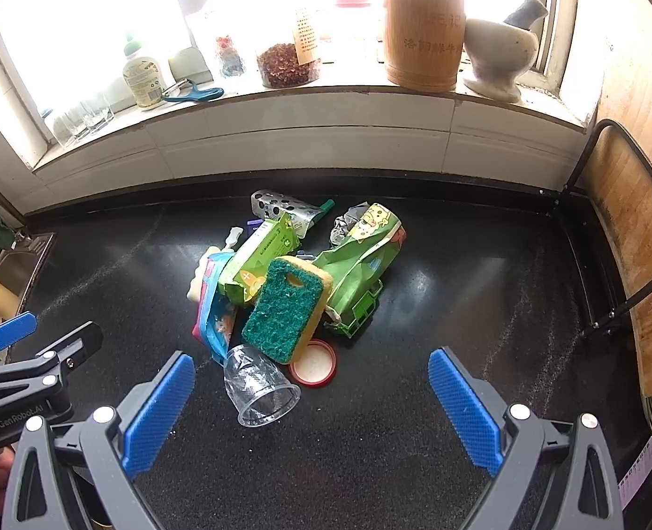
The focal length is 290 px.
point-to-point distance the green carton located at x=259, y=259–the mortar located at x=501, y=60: 0.379 metres
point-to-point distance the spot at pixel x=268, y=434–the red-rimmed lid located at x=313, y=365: 0.094 metres
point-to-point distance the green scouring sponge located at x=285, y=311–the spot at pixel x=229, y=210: 0.246 metres
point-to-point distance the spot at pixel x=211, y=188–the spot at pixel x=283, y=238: 0.202 metres
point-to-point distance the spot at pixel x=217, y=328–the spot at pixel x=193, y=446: 0.150 metres
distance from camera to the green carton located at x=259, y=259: 0.318 metres
